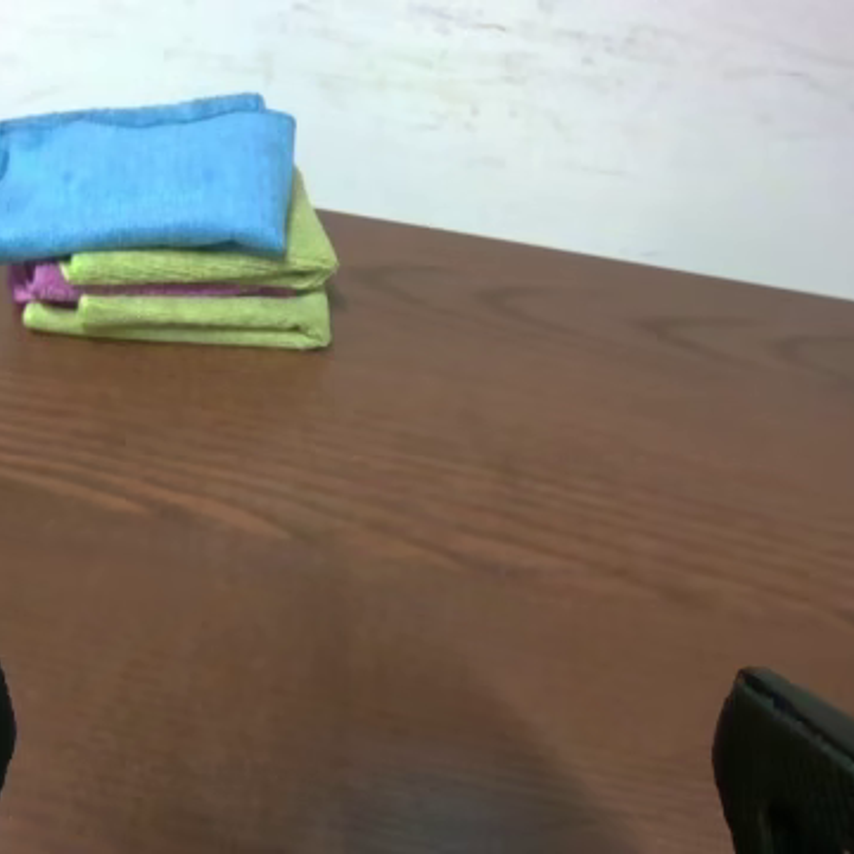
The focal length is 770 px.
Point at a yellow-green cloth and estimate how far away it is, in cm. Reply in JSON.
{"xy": [245, 321], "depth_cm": 42.9}
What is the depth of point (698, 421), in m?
0.440
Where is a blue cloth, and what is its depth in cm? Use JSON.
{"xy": [150, 176], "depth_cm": 40.8}
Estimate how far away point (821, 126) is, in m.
0.568
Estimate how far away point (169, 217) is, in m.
0.393
